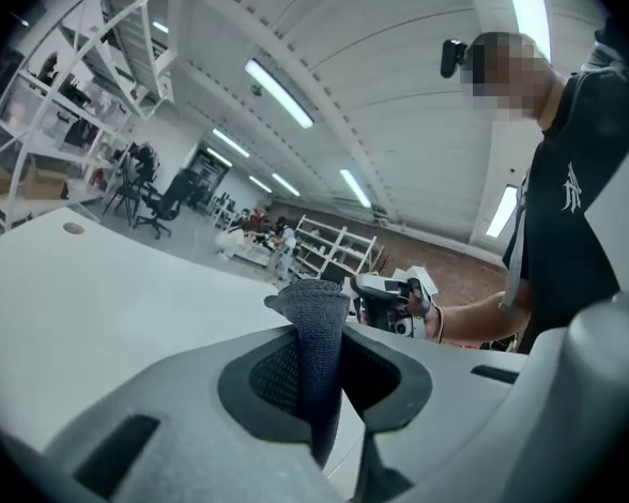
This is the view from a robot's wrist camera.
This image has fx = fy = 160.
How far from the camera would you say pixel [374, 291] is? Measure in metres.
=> Its depth is about 0.249 metres.
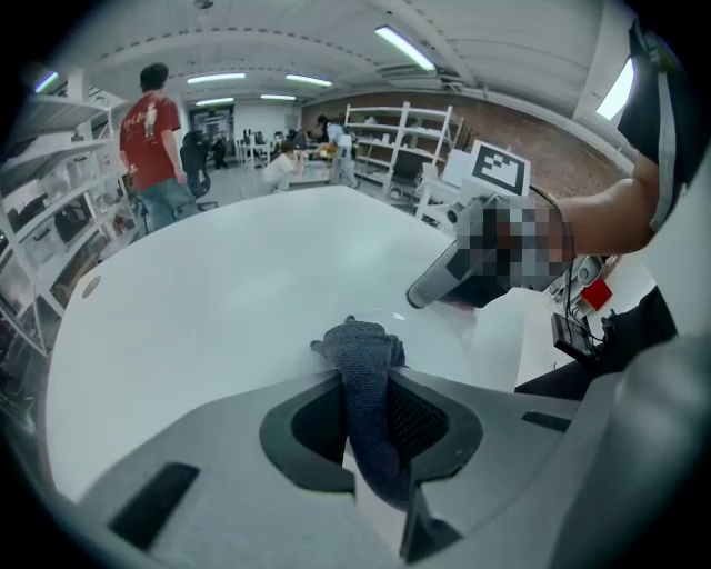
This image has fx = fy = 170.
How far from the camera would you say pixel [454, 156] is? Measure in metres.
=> Its depth is about 1.074 metres.
